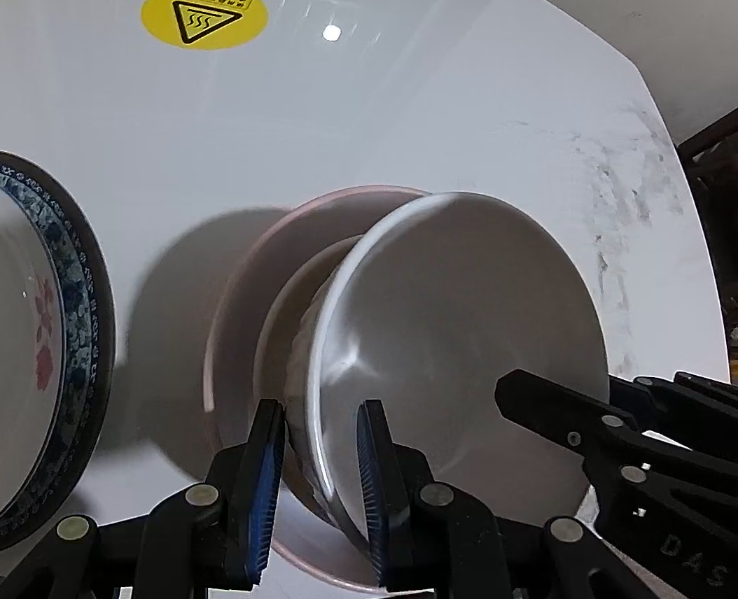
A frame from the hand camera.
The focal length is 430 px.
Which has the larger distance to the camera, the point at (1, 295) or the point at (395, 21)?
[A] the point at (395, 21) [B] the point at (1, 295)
[A] the point at (395, 21)
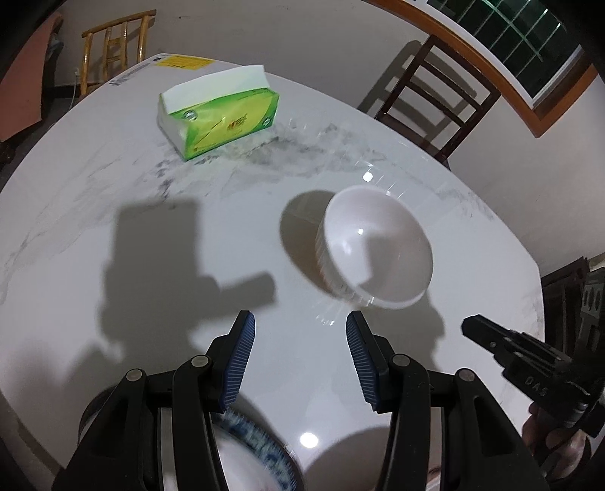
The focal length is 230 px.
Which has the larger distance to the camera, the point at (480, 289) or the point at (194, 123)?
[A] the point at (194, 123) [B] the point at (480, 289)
[B] the point at (480, 289)
